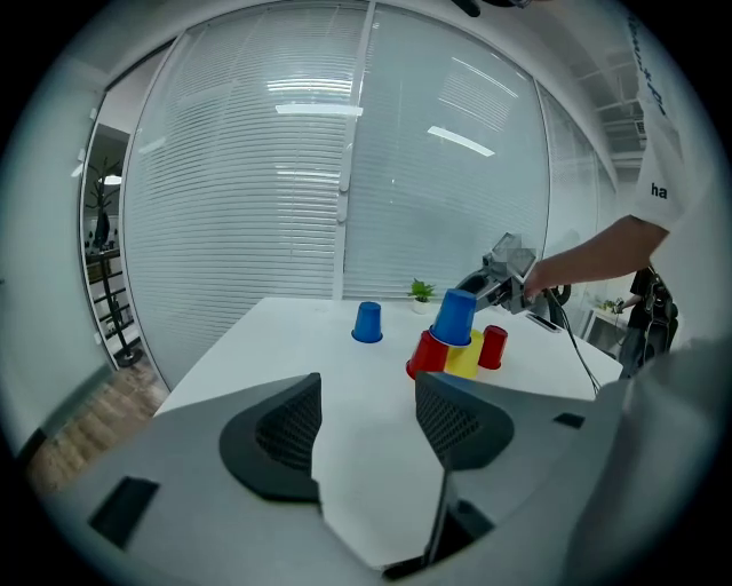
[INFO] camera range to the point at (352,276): 59.5cm
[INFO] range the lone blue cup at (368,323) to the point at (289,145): 59.5cm
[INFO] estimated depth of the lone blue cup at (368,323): 36.5cm
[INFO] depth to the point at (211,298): 51.9cm
